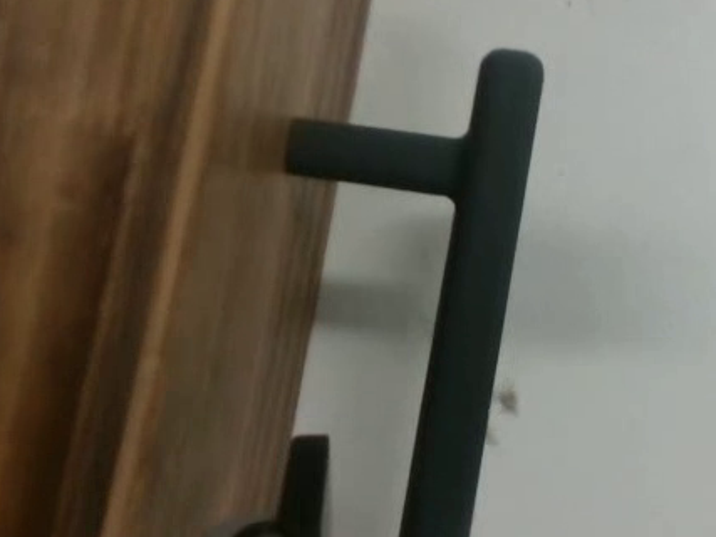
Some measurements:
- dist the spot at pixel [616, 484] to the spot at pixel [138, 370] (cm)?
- They're about 16 cm apart.
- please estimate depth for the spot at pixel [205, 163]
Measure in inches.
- Looks like 7 in.
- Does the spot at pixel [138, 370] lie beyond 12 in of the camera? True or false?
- false
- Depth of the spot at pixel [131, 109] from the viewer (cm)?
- The camera is 17 cm from the spot at pixel [131, 109].
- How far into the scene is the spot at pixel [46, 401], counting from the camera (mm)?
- 163 mm.
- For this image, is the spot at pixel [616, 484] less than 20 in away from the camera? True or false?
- true
